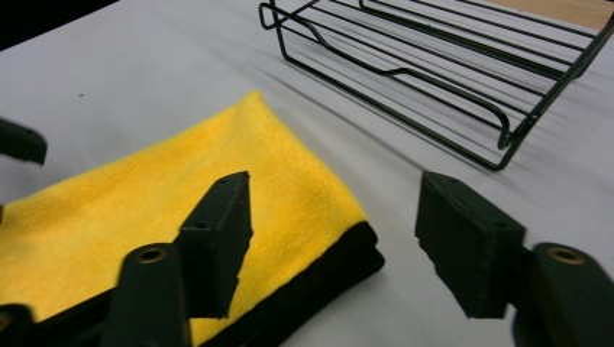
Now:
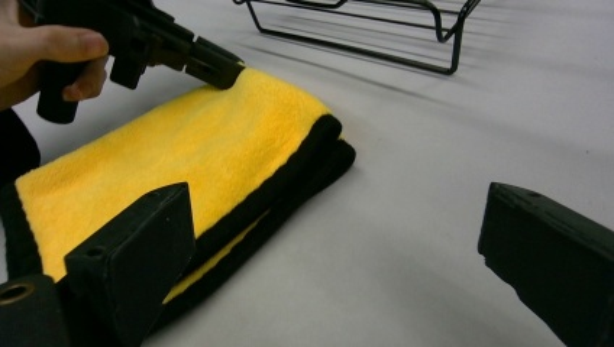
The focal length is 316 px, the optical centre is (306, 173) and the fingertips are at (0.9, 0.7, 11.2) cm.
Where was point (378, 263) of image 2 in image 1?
out of view
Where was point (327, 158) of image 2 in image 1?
[353, 266]
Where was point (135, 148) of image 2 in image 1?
[128, 194]
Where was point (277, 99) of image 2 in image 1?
[304, 183]
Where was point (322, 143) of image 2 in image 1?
[352, 259]
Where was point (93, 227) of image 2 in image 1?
[66, 297]
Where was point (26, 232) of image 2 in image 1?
out of view
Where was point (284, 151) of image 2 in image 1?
[306, 251]
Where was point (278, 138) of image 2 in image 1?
[301, 234]
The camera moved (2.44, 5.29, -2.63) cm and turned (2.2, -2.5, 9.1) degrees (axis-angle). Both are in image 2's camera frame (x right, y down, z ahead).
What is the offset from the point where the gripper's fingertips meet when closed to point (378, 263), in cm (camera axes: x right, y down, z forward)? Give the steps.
In image 1: out of view, so can't triangulate
Depth by eye ~ 14.7 cm
Right of the camera = (x - centre x) * depth / focal length = (378 - 306) * 14.7 / 316 = 3.3 cm
Down from the camera = (y - centre y) * depth / focal length = (263 - 173) * 14.7 / 316 = 4.2 cm
From the fingertips = (right, down, depth) - fingertips = (3.3, 4.2, 14.7) - (0.9, 0.7, 11.2) = (2.4, 3.5, 3.5) cm
Between the fingers? no
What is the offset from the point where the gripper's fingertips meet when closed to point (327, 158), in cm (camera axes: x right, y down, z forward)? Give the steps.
In image 1: (353, 266)
Lens distortion: small
With the camera's turn undone = (353, 266) rotated by (-2.2, 2.5, -9.1) degrees = (383, 270)
Disparity in y = 270 - 158 = 112 px
Pixels from centre = 270 - 173 = 97 px
Depth = (focal length * move down - pixels from centre * move ahead) / disparity = (316 * 5.29 - 97 * (-2.63)) / 112 = (1671.64 - (-255.11)) / 112 = 1926.75 / 112 = 17.2 cm
Right of the camera = (x - centre x) * depth / focal length = (327 - 306) * 17.2 / 316 = 1.1 cm
Down from the camera = (y - centre y) * depth / focal length = (158 - 173) * 17.2 / 316 = -0.8 cm
From the fingertips = (right, down, depth) - fingertips = (1.1, -0.8, 17.2) - (0.9, 0.7, 11.2) = (0.2, -1.5, 6.0) cm
Between the fingers? no
